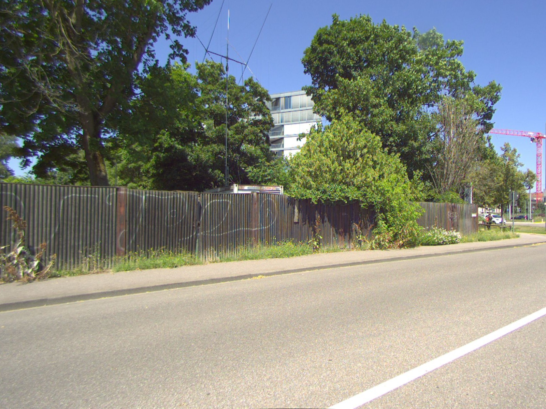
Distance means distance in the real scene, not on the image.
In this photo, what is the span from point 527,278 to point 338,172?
10.0 m

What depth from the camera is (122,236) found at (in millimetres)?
9086

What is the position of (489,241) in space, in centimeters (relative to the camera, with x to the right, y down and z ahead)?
(1060, 175, 1579)

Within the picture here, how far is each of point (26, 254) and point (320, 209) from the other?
8840 mm

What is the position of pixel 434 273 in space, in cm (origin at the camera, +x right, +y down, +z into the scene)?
(407, 166, 819)

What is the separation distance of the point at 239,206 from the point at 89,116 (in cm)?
1022

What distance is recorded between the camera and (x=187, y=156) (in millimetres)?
27211

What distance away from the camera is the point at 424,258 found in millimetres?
10951

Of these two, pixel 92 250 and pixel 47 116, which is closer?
pixel 92 250

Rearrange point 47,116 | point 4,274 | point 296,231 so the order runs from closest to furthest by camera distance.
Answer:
point 4,274
point 296,231
point 47,116

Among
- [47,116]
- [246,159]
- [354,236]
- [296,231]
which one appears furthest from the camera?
[246,159]

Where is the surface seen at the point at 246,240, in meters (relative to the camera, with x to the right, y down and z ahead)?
(-0.83, 1.11, 10.88)

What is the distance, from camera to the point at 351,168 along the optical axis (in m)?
16.1

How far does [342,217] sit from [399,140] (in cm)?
1083

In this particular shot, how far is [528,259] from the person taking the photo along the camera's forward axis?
1040 cm

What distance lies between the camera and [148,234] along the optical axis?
9.34 metres

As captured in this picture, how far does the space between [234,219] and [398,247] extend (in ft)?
22.4

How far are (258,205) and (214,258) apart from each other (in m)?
2.33

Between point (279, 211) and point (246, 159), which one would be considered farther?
point (246, 159)

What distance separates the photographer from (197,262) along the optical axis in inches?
375

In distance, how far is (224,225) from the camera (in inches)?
415

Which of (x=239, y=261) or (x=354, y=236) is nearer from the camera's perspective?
(x=239, y=261)

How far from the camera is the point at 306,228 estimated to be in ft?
40.6
